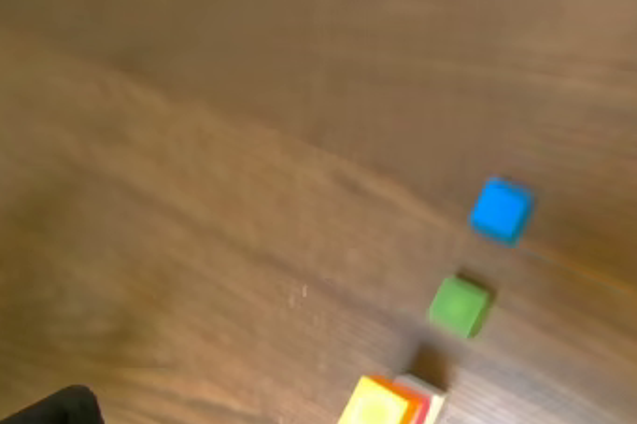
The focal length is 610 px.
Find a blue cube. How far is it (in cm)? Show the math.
Position in the image: (499, 210)
Edge pixels: (491, 237), (513, 182)
Apparent size = sqrt((513 - 491)^2 + (237 - 182)^2) = 59 px
Real size ≈ 3.5 cm
Depth = focal length * real size / apparent size = 610 * 3.5 / 59 = 36.2 cm
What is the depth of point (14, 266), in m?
0.475
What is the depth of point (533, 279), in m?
0.363
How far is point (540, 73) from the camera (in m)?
0.394
